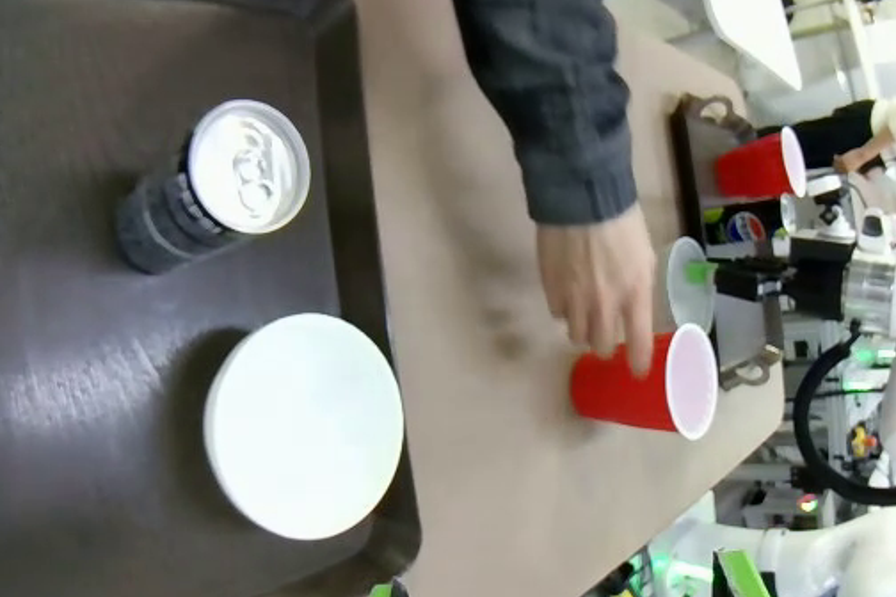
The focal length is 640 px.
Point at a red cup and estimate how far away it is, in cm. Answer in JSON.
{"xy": [672, 398], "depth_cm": 52.9}
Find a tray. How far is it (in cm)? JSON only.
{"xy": [109, 546], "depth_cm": 27.9}
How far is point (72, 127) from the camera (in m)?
0.26
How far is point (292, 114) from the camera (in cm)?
38.1
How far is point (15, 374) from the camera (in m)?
0.24
